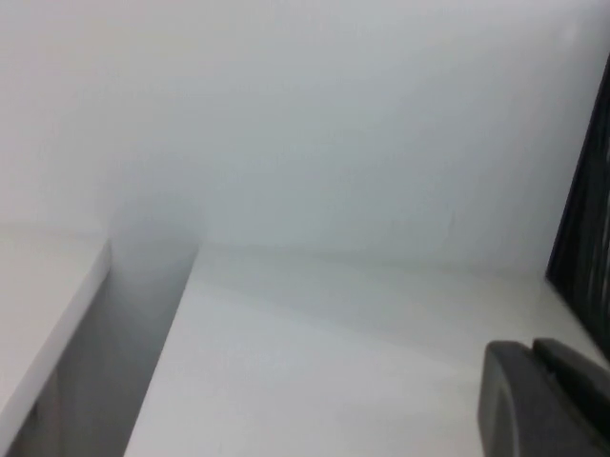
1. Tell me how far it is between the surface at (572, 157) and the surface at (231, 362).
approx. 15.7 in
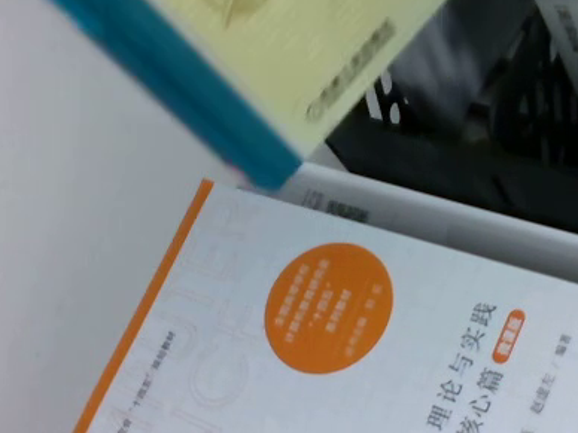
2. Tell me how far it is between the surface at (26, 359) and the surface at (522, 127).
approx. 11.4 in
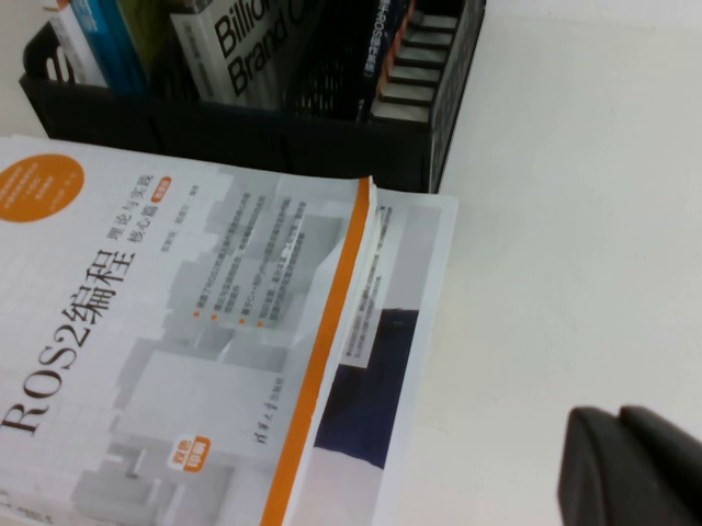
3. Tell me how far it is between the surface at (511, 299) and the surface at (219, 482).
approx. 8.3 in
